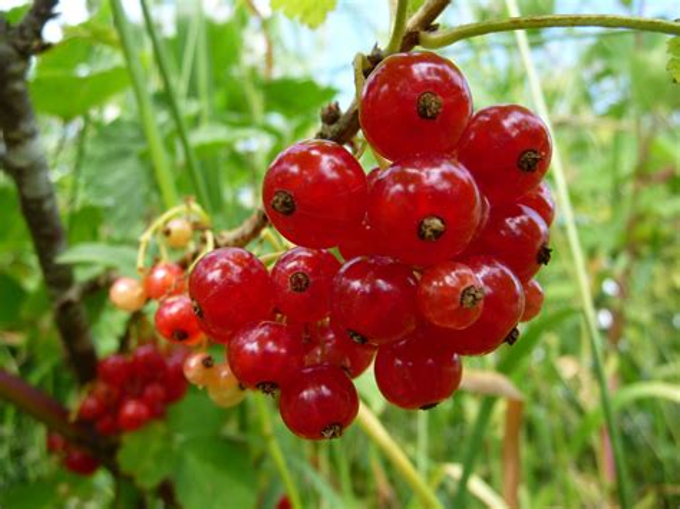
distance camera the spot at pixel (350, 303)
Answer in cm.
8.2 cm.
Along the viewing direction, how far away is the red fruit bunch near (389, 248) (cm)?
8.1 cm.
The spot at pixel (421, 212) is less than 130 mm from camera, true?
Yes.
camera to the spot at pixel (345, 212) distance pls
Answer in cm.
8.2 cm.
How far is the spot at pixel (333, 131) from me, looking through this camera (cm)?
9.1 cm.
